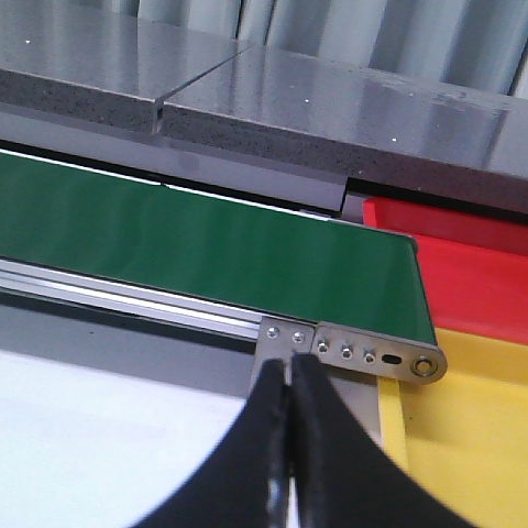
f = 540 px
Input: Along the image's horizontal axis, which side of the jaws does the green conveyor belt located at (9,206) fall on?
Output: left
Input: Using the yellow tray located at (525,439) as the anchor, say whether the green conveyor belt located at (9,206) is right or left of it in the image.
Output: left
Input: Vertical direction only, in the image: which way is the green conveyor belt located at (9,206) from the yellow tray located at (525,439), up or down?
Output: up
